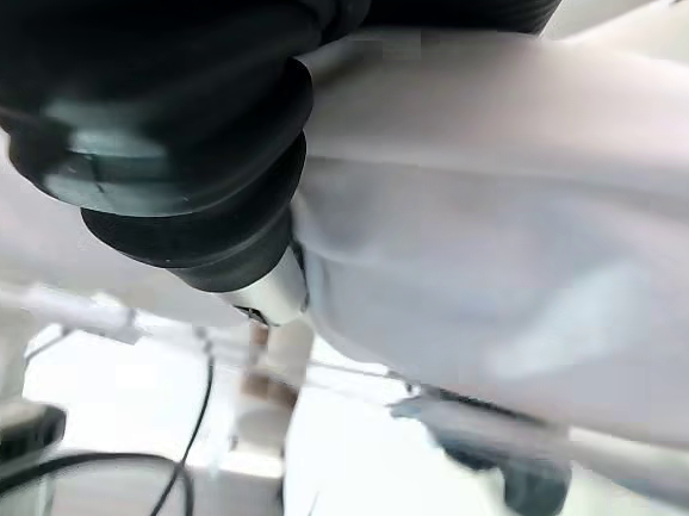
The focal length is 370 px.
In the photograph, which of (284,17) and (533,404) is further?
(533,404)

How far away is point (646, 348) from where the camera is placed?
11.9 centimetres

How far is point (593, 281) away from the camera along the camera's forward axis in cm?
11.6

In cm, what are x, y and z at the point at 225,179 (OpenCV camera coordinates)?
(-2.5, -1.6, 7.9)

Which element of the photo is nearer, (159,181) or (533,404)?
(159,181)

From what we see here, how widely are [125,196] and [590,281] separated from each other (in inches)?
4.97

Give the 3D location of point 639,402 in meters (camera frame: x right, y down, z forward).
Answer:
(0.099, 0.049, 0.128)

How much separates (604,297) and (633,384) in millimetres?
36

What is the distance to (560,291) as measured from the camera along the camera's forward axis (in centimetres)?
11.8

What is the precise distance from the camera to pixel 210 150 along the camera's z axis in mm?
75

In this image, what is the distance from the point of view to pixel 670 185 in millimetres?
105

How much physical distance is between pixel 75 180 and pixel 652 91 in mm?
154

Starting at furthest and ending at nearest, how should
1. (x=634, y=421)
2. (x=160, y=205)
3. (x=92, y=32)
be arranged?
(x=634, y=421)
(x=160, y=205)
(x=92, y=32)

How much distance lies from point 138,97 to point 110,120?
0.038 ft

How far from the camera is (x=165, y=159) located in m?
0.072

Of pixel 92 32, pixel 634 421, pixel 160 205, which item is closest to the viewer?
pixel 92 32

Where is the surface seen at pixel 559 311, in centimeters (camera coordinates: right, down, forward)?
(6.7, 1.7, 12.1)

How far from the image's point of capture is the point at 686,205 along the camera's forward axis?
0.345ft

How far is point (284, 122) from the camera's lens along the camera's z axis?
0.274 feet

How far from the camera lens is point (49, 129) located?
7.5cm

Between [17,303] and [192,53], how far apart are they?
282 millimetres

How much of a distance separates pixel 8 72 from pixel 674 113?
0.544 ft

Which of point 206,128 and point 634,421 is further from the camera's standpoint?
point 634,421
